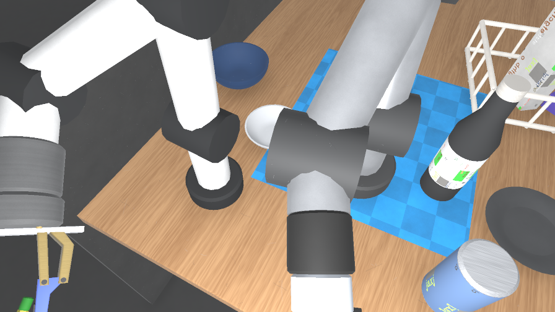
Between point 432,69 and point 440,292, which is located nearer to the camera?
point 440,292

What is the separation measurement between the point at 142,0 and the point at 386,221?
0.449 metres

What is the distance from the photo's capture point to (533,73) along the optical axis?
646 millimetres

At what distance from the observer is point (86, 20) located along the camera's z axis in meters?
0.305

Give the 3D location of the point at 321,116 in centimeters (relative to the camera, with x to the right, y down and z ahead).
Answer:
(4.8, -4.3, 36.6)

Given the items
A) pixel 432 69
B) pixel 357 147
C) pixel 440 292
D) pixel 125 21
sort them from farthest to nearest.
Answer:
pixel 432 69 → pixel 440 292 → pixel 357 147 → pixel 125 21

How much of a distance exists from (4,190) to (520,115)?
0.833 meters

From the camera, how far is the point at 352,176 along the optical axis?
1.146 ft

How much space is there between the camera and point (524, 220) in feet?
1.771

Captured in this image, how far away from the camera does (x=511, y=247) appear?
1.656 ft

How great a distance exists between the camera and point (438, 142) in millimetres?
635

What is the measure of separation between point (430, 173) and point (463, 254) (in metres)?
0.183

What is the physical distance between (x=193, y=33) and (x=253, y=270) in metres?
0.338

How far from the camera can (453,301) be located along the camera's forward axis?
0.409m

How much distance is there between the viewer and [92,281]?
1.349 m

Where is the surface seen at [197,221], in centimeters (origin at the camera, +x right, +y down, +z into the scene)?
(-12.7, 10.4, 53.3)

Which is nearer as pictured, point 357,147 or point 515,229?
point 357,147

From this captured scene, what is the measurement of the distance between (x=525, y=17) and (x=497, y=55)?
222 mm

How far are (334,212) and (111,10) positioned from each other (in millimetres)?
278

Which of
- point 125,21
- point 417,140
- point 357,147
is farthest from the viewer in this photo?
point 417,140

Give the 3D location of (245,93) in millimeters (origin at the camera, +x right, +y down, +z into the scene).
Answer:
(-67, -130, 705)

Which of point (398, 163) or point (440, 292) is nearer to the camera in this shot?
point (440, 292)

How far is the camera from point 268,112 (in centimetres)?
65.0
